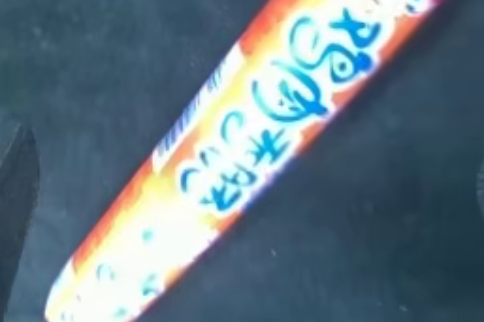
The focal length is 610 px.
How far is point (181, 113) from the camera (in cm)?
17.0
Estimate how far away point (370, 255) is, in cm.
18.5
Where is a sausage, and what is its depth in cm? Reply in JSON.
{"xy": [264, 113], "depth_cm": 13.9}
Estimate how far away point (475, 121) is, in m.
0.15
